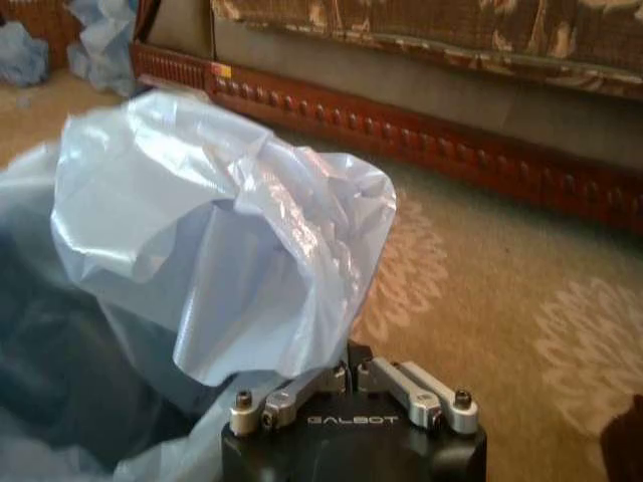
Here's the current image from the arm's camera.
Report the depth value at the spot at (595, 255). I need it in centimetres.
approx. 69.6 centimetres

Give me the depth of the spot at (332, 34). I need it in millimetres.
approx. 609 millimetres

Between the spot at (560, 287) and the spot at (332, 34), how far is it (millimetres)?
approx. 566 millimetres

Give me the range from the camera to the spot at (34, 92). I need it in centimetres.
approx. 100.6 centimetres

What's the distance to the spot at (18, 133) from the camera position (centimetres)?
approx. 84.1 centimetres

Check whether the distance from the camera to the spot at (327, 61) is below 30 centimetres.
no

